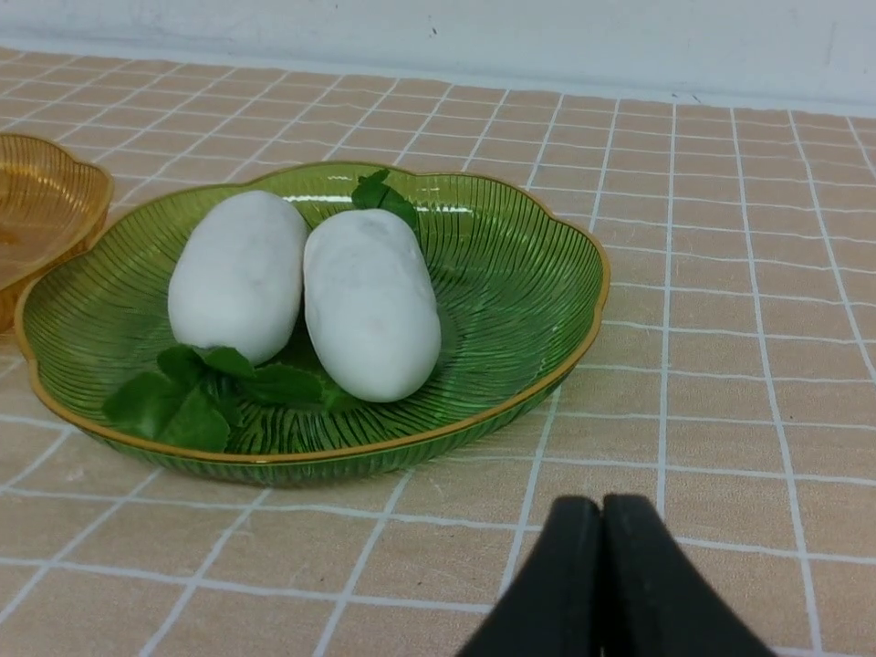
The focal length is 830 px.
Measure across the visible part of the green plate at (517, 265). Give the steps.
Real size ≈ 22.9 cm
Opposite edges: (31, 381), (607, 265)
Size in the image = √((607 - 31)² + (381 - 265)²) = 588 px
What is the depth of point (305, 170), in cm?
44.3
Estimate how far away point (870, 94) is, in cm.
68.4
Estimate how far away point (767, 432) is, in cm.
34.5
